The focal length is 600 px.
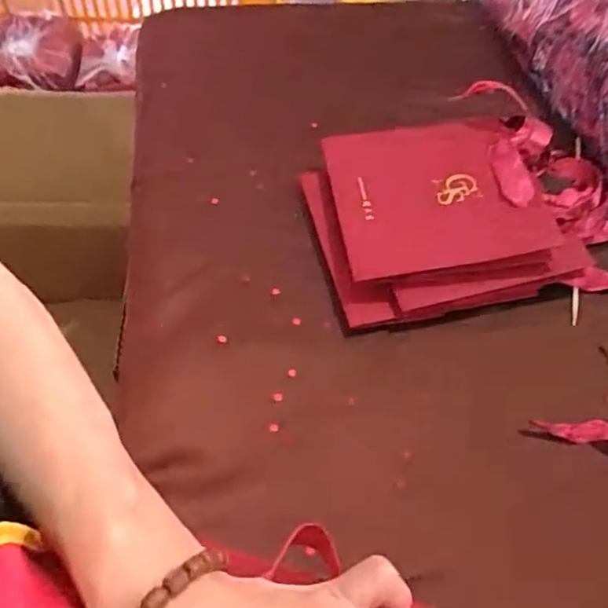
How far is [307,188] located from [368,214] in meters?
0.058

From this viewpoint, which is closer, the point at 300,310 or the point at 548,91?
the point at 300,310

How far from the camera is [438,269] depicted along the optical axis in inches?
15.45

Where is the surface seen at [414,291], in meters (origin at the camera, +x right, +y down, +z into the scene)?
(0.073, -0.008, 0.395)

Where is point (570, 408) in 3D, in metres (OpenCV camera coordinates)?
(0.169, 0.066, 0.379)

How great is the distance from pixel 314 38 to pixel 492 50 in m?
0.182

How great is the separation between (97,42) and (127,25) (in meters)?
0.097

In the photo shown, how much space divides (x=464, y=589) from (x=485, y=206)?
246 millimetres

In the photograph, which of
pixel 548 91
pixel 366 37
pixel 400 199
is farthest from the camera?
pixel 366 37

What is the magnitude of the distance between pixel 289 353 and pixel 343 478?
87mm

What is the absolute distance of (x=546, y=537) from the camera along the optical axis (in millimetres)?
338

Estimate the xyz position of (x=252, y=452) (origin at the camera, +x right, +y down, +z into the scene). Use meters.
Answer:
(-0.030, 0.088, 0.354)

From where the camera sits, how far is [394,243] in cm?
40.5

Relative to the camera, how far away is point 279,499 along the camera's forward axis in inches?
13.32

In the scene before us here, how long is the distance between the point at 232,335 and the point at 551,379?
21.2 cm

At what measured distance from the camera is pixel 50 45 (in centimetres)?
103.3

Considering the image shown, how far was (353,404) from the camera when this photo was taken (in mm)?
372

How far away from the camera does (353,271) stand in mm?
394

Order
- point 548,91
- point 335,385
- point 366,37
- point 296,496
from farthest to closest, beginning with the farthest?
point 366,37, point 548,91, point 335,385, point 296,496

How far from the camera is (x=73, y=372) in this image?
269 millimetres

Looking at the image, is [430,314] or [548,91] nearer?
[430,314]

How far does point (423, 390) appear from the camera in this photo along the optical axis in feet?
1.239

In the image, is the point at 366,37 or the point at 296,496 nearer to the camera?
the point at 296,496
